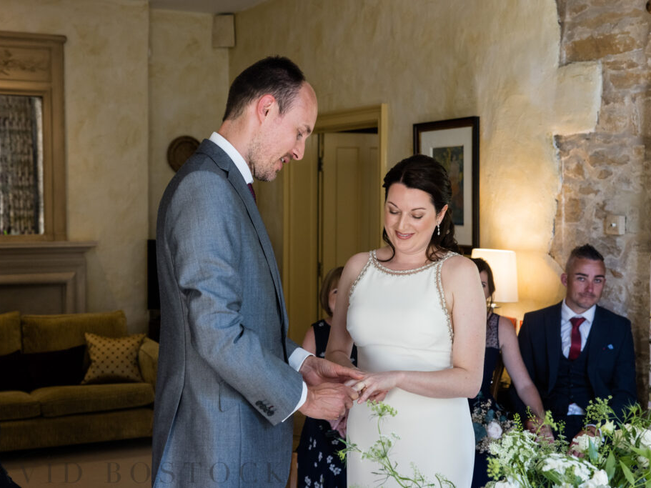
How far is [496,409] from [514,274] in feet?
2.75

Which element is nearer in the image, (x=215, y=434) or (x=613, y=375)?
(x=215, y=434)

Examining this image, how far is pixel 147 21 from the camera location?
24.3 ft

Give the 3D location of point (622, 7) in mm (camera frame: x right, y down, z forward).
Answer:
(1520, -1209, 3867)

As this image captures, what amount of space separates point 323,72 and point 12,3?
2957 millimetres

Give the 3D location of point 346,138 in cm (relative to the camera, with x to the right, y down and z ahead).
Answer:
(20, -100, 713)

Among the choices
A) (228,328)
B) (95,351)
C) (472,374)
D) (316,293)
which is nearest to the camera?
(228,328)

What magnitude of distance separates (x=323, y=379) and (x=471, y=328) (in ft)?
1.67

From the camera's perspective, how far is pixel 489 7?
4728 mm

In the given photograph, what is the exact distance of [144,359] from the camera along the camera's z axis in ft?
20.1

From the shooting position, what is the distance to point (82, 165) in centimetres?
720

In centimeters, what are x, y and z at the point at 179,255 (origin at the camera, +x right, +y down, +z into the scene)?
(-36, 3, 186)

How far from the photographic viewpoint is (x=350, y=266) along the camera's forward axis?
2.78 metres

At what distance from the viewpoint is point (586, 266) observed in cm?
382

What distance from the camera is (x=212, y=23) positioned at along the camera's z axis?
26.3ft

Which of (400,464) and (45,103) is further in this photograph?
(45,103)

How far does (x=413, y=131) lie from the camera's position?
5.38 meters

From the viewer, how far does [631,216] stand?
12.6 feet

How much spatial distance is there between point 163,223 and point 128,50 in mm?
5866

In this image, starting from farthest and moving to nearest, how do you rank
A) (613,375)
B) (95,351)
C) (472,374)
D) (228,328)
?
(95,351) → (613,375) → (472,374) → (228,328)

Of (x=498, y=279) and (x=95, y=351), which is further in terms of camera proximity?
(x=95, y=351)

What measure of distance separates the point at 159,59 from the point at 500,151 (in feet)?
14.4

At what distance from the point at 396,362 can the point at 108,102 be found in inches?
218
